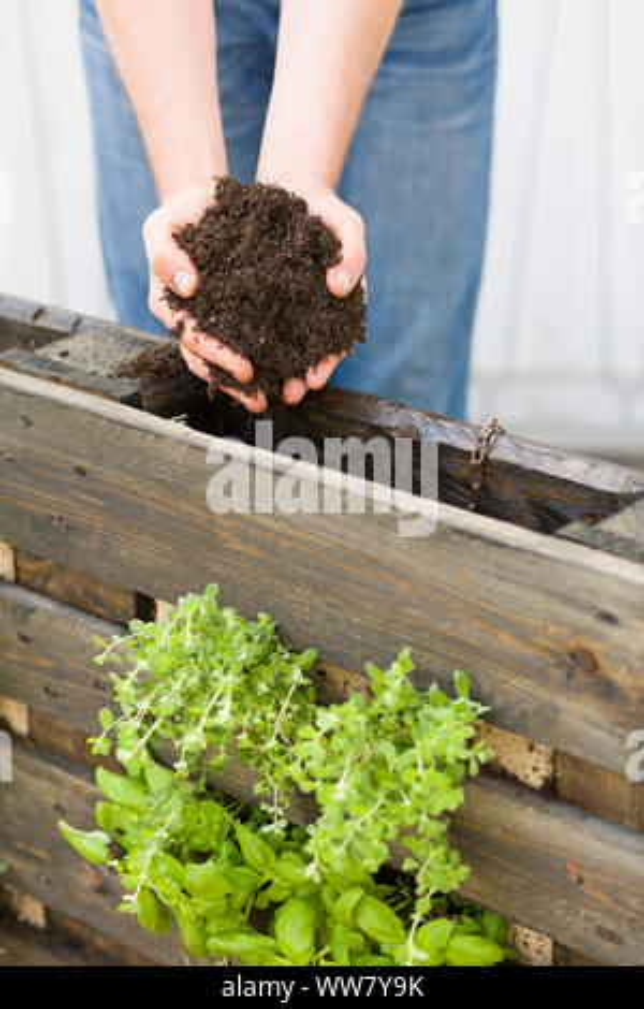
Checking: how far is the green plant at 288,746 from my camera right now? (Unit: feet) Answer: 4.1
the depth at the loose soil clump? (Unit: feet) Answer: 4.3
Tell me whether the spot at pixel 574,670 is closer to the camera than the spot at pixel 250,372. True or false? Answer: True.
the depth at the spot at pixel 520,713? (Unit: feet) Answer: 3.9
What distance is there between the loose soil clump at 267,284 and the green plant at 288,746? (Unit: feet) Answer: 1.1
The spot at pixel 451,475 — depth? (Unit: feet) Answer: 4.5
